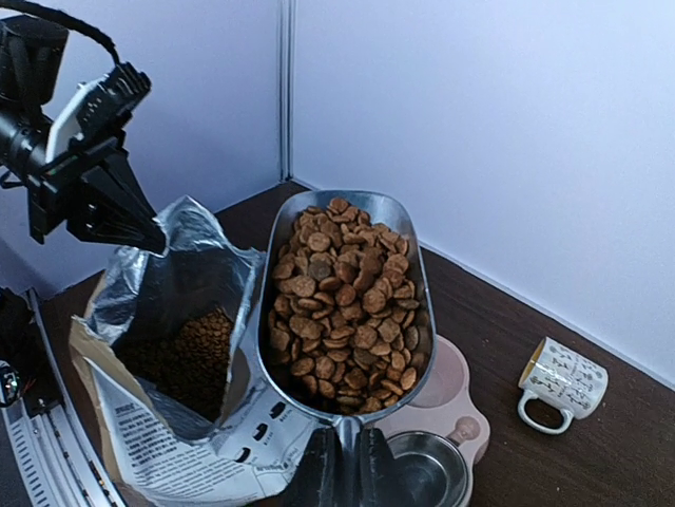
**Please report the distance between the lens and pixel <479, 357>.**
53.4cm

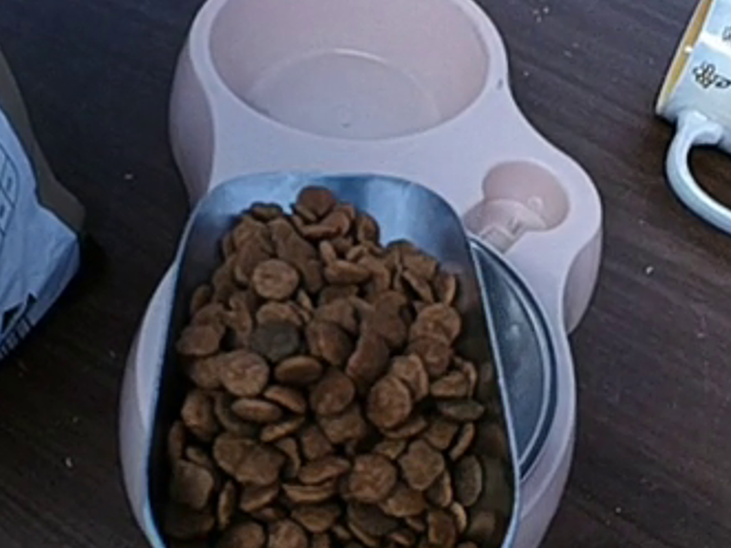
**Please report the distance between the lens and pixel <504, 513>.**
10.5cm

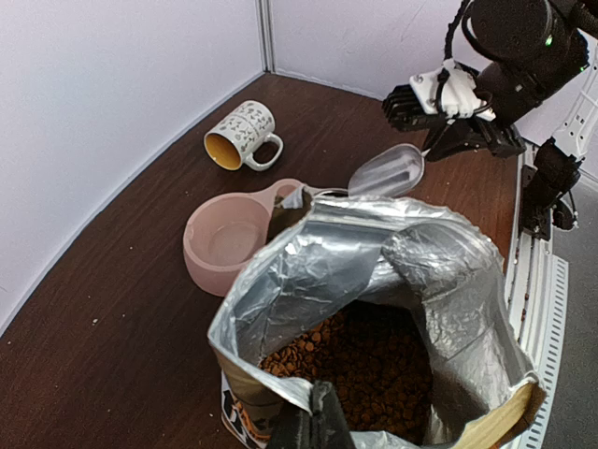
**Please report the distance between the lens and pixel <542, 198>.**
47.8cm

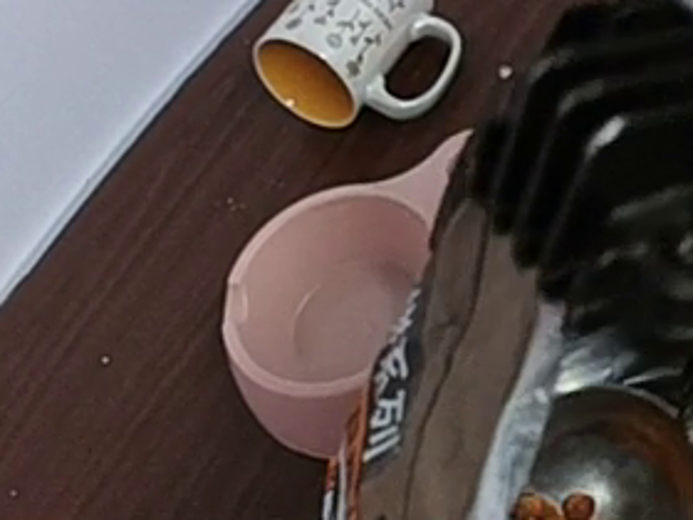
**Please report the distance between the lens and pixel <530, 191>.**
7.7cm

